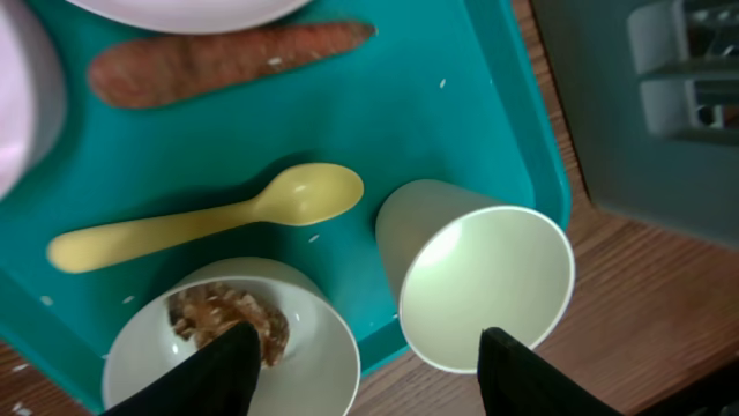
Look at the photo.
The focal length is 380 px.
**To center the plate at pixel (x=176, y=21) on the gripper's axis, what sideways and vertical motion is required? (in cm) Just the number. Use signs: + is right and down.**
-8.1, -7.4

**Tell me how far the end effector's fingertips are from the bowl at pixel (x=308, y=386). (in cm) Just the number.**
14.8

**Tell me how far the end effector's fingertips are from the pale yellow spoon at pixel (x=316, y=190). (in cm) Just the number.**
11.3

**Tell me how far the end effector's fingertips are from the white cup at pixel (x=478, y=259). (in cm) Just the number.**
11.6

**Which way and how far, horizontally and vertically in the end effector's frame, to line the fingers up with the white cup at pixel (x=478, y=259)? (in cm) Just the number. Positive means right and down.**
5.7, 3.8

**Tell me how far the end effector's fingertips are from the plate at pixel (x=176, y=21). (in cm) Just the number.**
15.0

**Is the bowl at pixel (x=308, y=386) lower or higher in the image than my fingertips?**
lower

